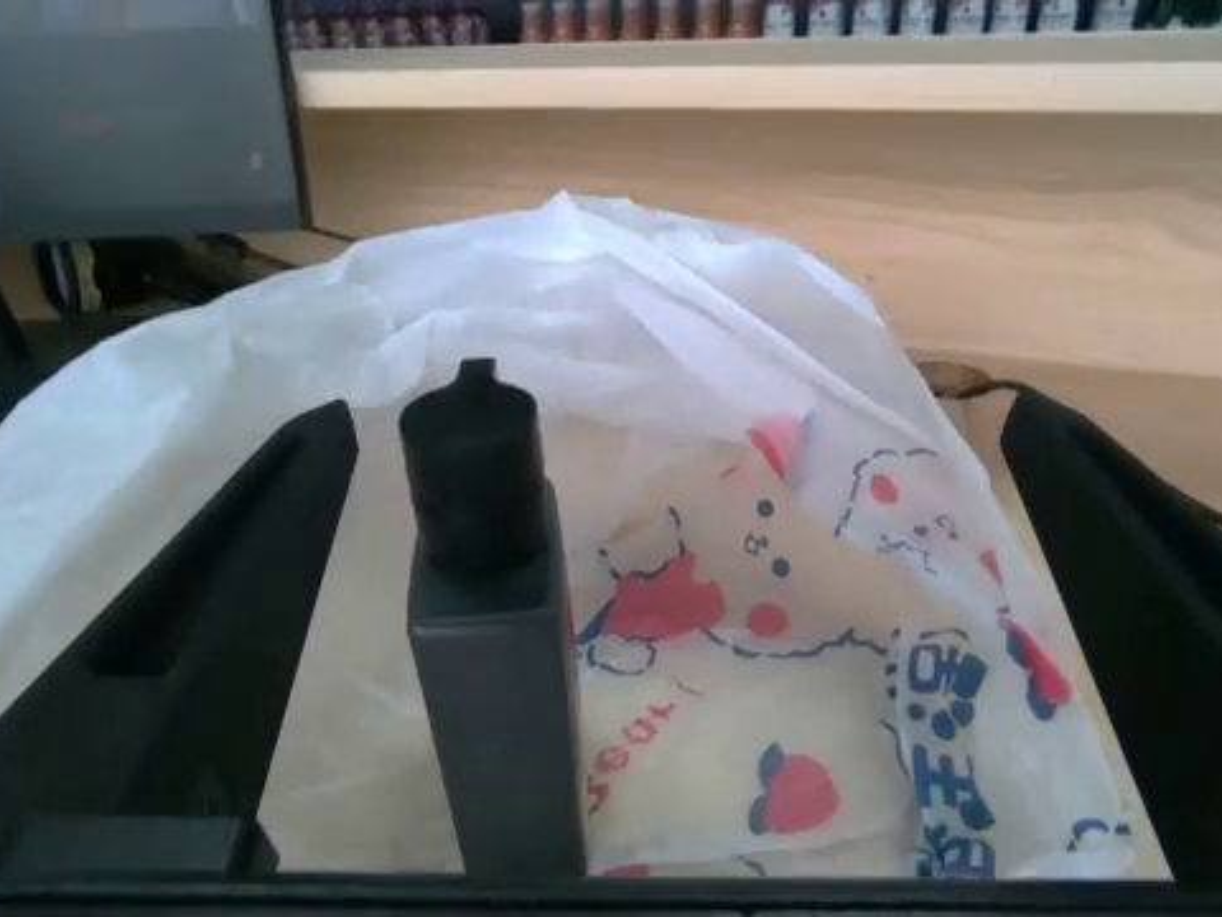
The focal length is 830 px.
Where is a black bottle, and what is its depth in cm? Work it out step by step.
Position in the image: (490, 615)
Endpoints: (411, 631), (568, 612)
Size in the image = √((568 − 411)² + (631 − 612)²) = 158 px
Real size ≈ 3.3 cm
Depth = focal length × real size / size in the image = 830 × 3.3 / 158 = 17.3 cm
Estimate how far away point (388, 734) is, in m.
0.280
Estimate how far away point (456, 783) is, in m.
0.195
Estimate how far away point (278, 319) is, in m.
0.228
